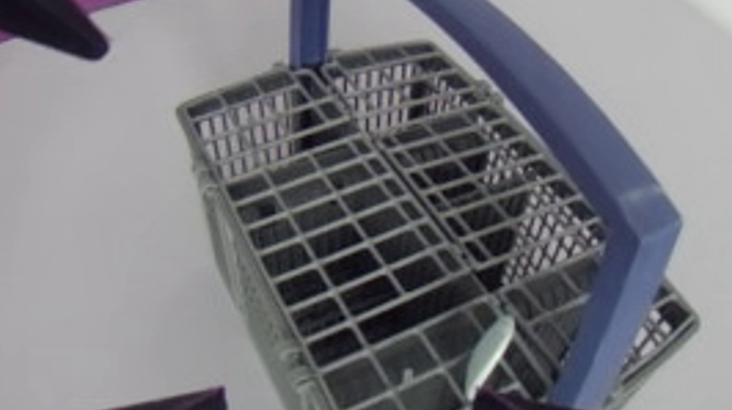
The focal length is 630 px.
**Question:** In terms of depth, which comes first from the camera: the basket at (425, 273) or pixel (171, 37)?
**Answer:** the basket at (425, 273)

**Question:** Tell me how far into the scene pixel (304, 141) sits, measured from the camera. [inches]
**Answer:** around 11.6 in

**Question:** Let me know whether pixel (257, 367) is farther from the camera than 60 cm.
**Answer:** no

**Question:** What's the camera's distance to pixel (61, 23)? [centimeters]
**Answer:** around 15.5 cm

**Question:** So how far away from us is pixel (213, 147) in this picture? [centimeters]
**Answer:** around 28.3 cm

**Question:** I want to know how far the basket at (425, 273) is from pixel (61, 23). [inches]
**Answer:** around 6.2 in

